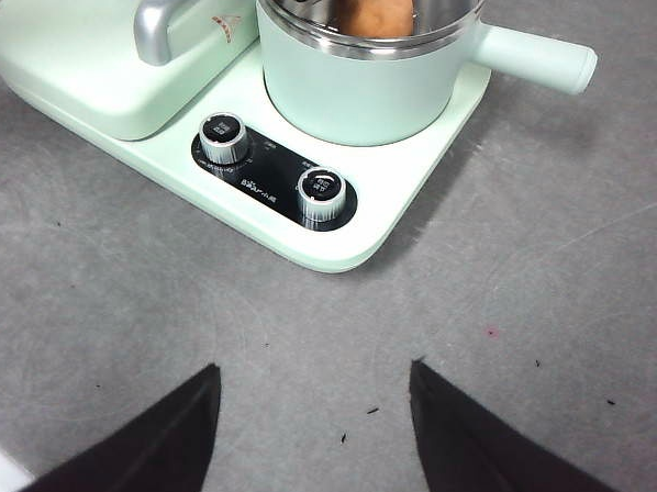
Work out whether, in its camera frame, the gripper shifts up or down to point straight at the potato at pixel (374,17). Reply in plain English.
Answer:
To be aimed dead at the potato at pixel (374,17), I should move in my camera view up.
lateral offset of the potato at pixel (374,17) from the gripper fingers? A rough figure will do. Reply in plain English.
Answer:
To be in line with the potato at pixel (374,17), the fingertips should slide 4 centimetres right.
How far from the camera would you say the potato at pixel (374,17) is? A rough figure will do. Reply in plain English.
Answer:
Looking through the camera, the potato at pixel (374,17) is about 33 centimetres away.
